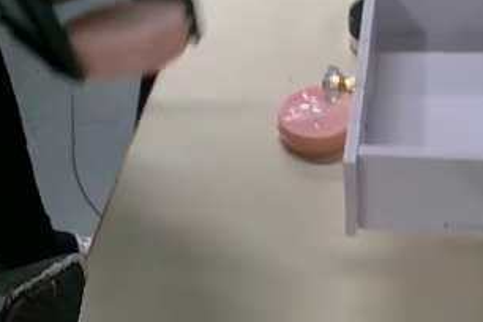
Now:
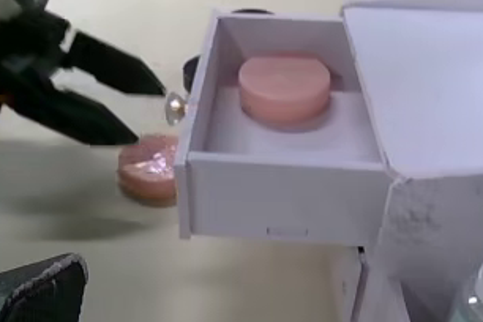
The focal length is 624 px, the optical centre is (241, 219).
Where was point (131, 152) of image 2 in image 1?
[290, 103]
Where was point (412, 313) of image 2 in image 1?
out of view
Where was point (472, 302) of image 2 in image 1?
out of view
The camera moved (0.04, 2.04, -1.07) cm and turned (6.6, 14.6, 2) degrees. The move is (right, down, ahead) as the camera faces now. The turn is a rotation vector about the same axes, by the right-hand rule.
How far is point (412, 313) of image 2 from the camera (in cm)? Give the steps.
Same point in image 1: out of view, so can't triangulate
Depth by eye: about 29.4 cm
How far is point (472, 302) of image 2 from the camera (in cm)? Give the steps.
Same point in image 1: out of view, so can't triangulate
Depth by eye: about 24.1 cm
